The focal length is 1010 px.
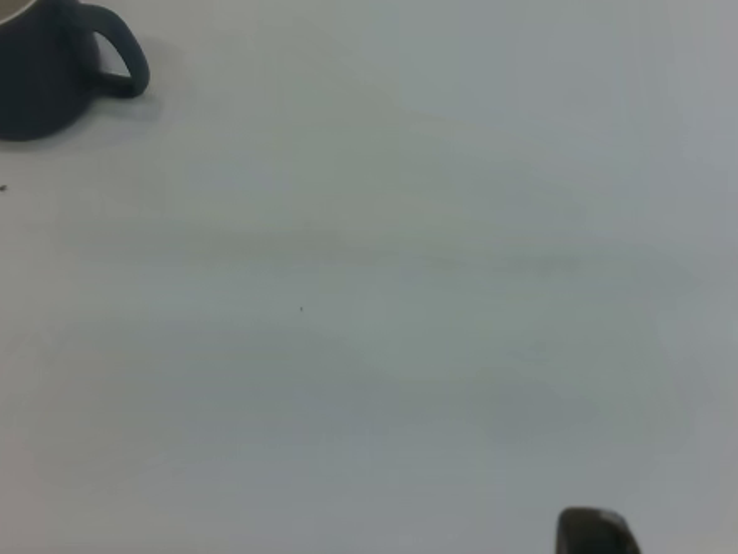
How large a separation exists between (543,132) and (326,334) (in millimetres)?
178

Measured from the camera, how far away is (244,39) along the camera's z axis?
2.071 feet

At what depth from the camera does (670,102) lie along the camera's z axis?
1.946ft

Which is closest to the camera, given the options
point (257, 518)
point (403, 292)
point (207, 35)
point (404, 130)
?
point (257, 518)

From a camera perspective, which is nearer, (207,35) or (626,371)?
(626,371)

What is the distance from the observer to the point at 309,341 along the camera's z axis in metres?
0.52

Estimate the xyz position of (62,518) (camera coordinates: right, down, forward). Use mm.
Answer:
(-143, 113, 480)

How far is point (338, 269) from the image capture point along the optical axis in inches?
21.42

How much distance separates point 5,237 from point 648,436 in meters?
0.35

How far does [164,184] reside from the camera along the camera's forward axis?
0.58 m

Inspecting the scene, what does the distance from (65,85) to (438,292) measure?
239mm

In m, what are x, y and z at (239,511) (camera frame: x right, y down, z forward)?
(-0.061, 0.110, 0.477)

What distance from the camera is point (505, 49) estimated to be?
2.032ft

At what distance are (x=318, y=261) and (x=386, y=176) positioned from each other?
6.7 centimetres

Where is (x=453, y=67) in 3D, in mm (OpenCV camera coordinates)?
(51, -126, 614)

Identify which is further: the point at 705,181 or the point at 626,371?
the point at 705,181

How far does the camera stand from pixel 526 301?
0.53 meters

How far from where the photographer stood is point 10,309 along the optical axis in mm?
539

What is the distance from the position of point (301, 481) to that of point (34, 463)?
130mm

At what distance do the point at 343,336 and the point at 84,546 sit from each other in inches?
6.27

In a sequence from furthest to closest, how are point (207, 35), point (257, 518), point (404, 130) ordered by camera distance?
point (207, 35) > point (404, 130) > point (257, 518)

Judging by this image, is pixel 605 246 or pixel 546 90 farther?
pixel 546 90

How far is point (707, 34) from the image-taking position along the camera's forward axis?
0.62 meters
